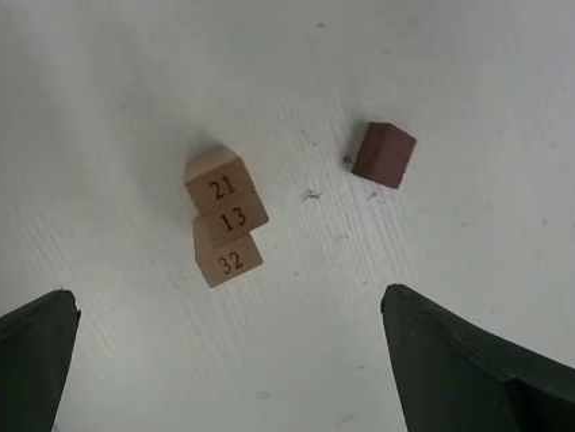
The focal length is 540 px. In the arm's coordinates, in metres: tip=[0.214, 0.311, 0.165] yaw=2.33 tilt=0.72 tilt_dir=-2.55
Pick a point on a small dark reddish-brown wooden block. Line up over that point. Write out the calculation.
Small dark reddish-brown wooden block: at (387, 146)
Spot straight below the gripper: (211, 252)
Offset right in the picture ≈ 0.093 m
Offset up in the picture ≈ 0.040 m
Picture right, in the arm's axes = (cos(yaw), sin(yaw)) = (cos(2.33), sin(2.33)) = (-0.688, 0.725)
Picture up, in the arm's axes = (-sin(yaw), cos(yaw)) = (-0.725, -0.688)
Move = offset right * picture right + offset up * picture up = 0.093 * (-0.688, 0.725) + 0.040 * (-0.725, -0.688) = (-0.093, 0.040) m
Goal = tip + move = (0.214, 0.311) + (-0.093, 0.040) = (0.121, 0.351) m
Length of the move = sqrt((-0.093)^2 + 0.040^2) = 0.101 m
Lined up to begin with (within 0.02 m)? 0.101 >= 0.02, so no
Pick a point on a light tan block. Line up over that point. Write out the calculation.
Light tan block: at (242, 214)
Spot straight below the gripper: (211, 252)
Offset right in the picture ≈ 0.013 m
Offset up in the picture ≈ 0.015 m
Picture right, in the arm's axes = (cos(yaw), sin(yaw)) = (cos(2.33), sin(2.33)) = (-0.688, 0.725)
Picture up, in the arm's axes = (-sin(yaw), cos(yaw)) = (-0.725, -0.688)
Move = offset right * picture right + offset up * picture up = 0.013 * (-0.688, 0.725) + 0.015 * (-0.725, -0.688) = (-0.020, -0.001) m
Goal = tip + move = (0.214, 0.311) + (-0.020, -0.001) = (0.194, 0.310) m
Length of the move = sqrt((-0.020)^2 + (-0.001)^2) = 0.02002 m
Lined up to begin with (within 0.02 m)? 0.02002 >= 0.02, so no
